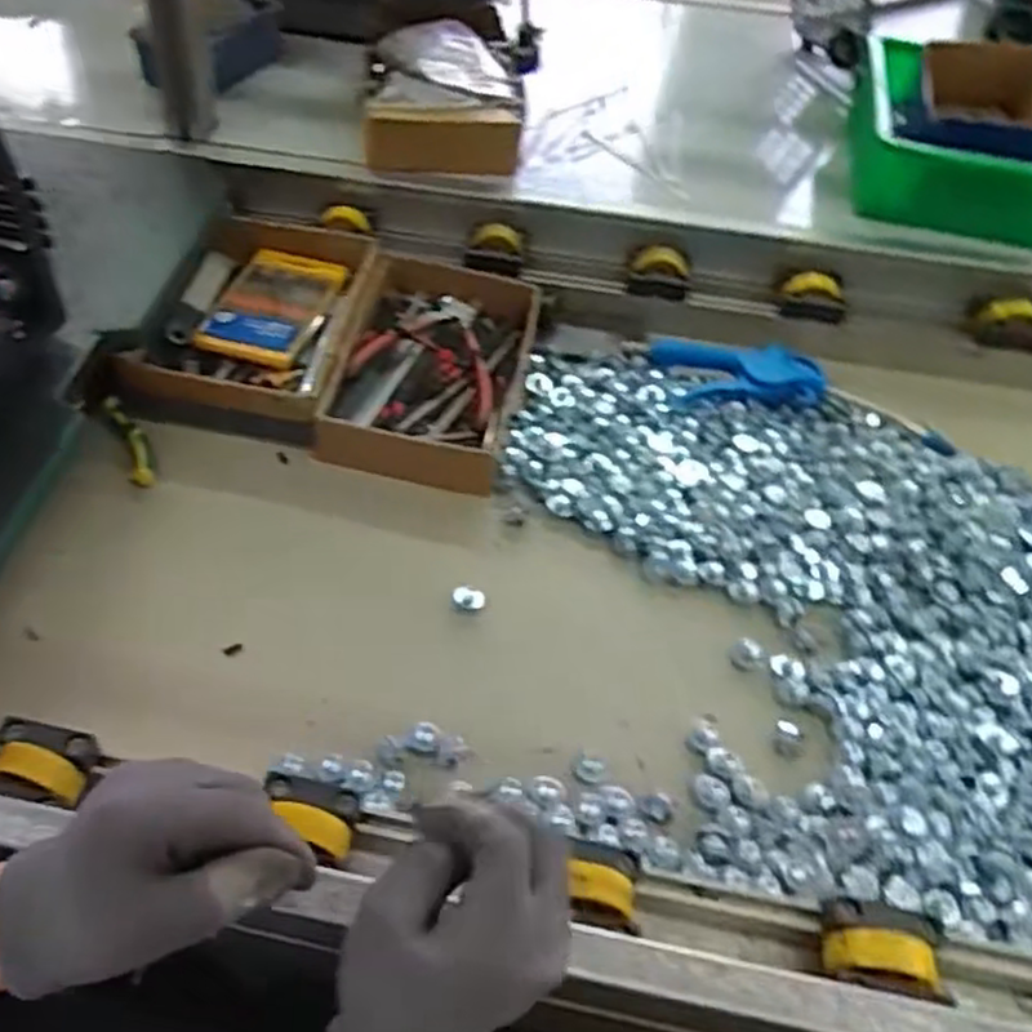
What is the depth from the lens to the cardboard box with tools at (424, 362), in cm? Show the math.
Opposite edges: (453, 265), (400, 480)
True span parallel to the image plane ≈ 18.7 cm
Span in pixels = sqrt((453 - 400)^2 + (480 - 265)^2) = 221 px
Focal length ≈ 900 px
Distance = focal length * true span / span in pixels = 900 * 18.7 / 221 = 76.2 cm
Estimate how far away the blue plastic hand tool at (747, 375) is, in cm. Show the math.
Opposite edges: (647, 361), (825, 377)
True span parallel to the image plane ≈ 15.0 cm
Span in pixels = sqrt((825 - 647)^2 + (377 - 361)^2) = 179 px
Distance = focal length * true span / span in pixels = 900 * 15.0 / 179 = 75.4 cm
